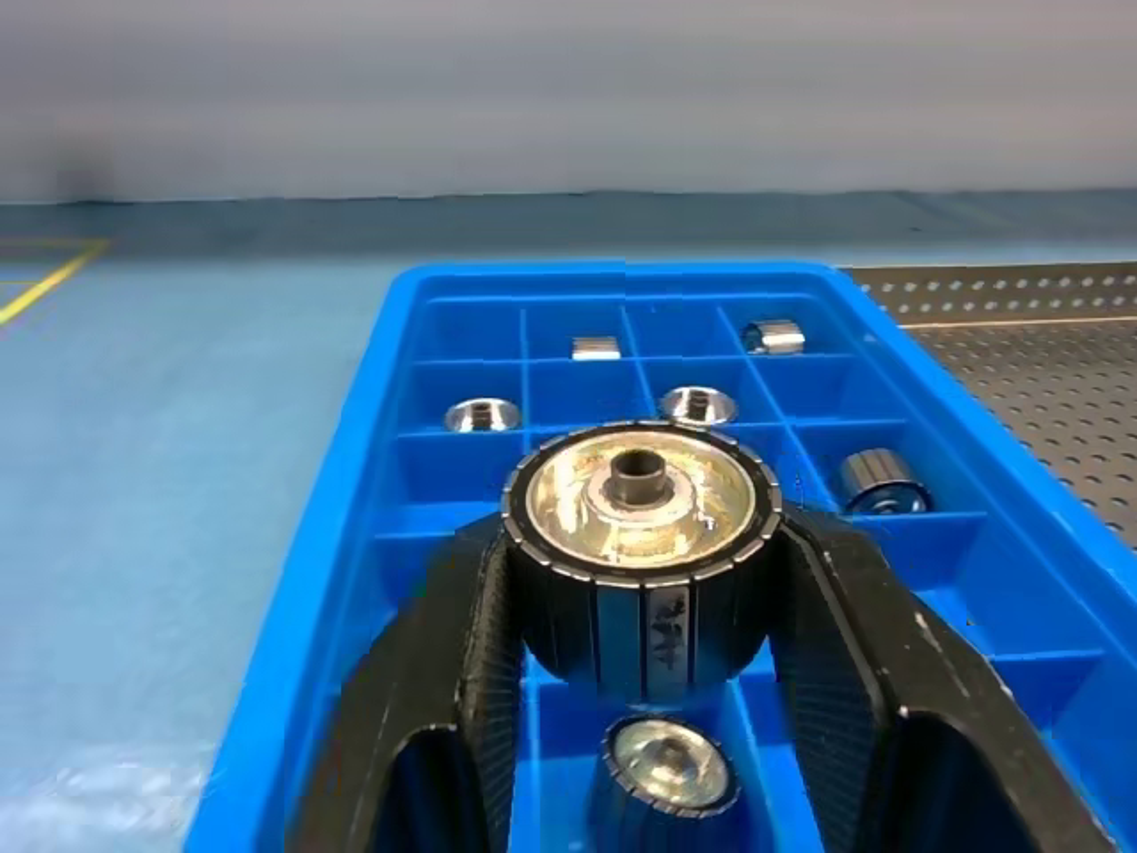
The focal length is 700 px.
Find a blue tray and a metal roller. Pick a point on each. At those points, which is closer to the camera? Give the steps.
Blue tray: at (1017, 564), depth ≈ 21.7 cm
Metal roller: at (642, 525), depth ≈ 8.4 cm
Depths: 8.4 < 21.7
Closer to the camera: metal roller
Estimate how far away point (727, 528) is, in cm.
8.3
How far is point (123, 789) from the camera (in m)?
0.196
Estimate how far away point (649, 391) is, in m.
0.309
